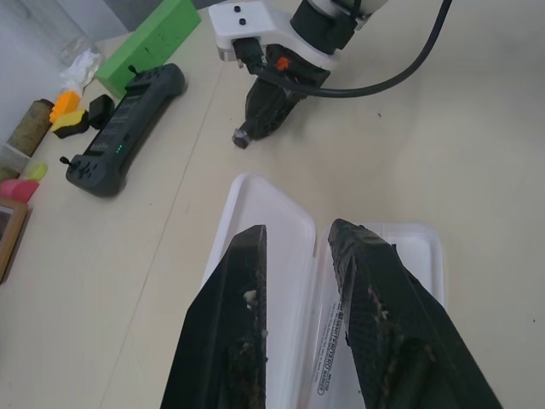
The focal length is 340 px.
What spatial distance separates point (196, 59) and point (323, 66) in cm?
32.2

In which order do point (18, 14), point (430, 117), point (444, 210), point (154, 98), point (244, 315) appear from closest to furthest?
point (244, 315) → point (444, 210) → point (430, 117) → point (154, 98) → point (18, 14)

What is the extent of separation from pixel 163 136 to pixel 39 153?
12.22 inches

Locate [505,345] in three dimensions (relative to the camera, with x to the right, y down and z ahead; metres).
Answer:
(0.140, 0.083, 0.203)

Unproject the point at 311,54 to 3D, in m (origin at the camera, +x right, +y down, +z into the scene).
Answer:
(0.032, -0.125, 0.279)

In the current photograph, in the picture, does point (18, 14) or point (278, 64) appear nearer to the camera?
point (278, 64)

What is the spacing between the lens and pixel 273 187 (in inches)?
9.15

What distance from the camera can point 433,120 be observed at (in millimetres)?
297

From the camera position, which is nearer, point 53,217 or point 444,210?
point 444,210

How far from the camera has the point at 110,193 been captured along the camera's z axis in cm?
43.5

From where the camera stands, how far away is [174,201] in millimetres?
388

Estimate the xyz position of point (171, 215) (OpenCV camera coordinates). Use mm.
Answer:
(-112, 9, 379)

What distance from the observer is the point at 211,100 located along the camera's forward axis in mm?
461

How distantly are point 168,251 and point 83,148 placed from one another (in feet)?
1.057

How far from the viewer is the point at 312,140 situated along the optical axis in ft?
1.120

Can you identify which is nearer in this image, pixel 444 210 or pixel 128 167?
pixel 444 210

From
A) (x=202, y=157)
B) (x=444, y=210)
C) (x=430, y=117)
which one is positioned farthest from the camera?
(x=202, y=157)

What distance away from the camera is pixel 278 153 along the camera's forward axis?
1.159ft

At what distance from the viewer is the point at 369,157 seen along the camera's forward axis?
12.01 inches

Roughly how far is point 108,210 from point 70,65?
0.449 m

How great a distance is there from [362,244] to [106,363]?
325mm

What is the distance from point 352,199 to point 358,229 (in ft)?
0.676

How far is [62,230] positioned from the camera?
1.499ft
